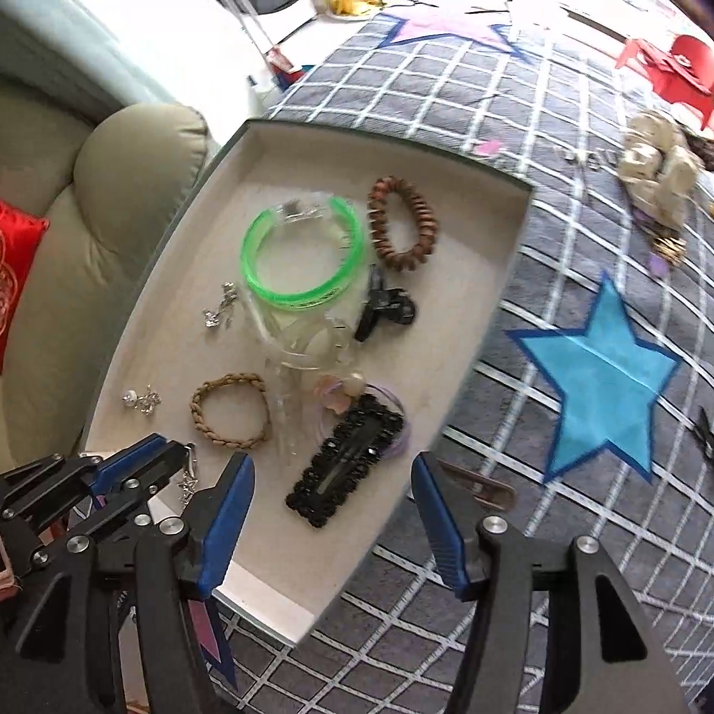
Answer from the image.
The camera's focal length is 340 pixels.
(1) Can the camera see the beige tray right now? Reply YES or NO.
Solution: YES
